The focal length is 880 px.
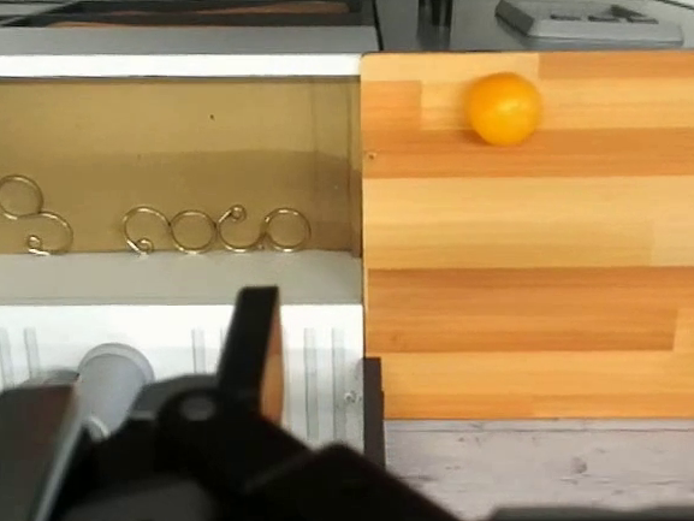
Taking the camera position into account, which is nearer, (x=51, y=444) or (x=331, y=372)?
(x=51, y=444)

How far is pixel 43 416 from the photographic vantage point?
11.0cm

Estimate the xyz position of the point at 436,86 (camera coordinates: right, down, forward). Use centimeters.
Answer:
(5.1, -10.0, 49.9)

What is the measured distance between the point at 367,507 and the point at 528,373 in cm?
50.0

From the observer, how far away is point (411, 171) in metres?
0.521

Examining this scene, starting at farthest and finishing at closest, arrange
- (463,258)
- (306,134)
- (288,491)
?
(306,134) → (463,258) → (288,491)

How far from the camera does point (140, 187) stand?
65.9cm

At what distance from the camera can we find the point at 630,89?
496 millimetres

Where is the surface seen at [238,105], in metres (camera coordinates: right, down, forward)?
(-0.076, -0.110, 0.624)

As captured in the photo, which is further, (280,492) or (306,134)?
(306,134)

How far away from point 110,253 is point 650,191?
397 millimetres

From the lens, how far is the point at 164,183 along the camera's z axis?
0.656 metres

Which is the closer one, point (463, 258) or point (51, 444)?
point (51, 444)

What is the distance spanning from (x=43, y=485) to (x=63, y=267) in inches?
22.98

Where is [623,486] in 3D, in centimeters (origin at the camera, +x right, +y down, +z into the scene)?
(16.3, 13.3, 52.2)

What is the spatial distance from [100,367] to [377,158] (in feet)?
0.738

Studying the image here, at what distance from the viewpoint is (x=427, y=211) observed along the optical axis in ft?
1.740

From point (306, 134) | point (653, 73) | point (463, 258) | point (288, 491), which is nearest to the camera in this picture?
point (288, 491)

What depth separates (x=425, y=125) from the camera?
50.8cm

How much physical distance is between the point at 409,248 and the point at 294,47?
0.487 feet

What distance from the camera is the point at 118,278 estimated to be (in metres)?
0.631

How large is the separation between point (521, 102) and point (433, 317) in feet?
0.502

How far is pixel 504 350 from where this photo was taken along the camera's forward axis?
0.567m
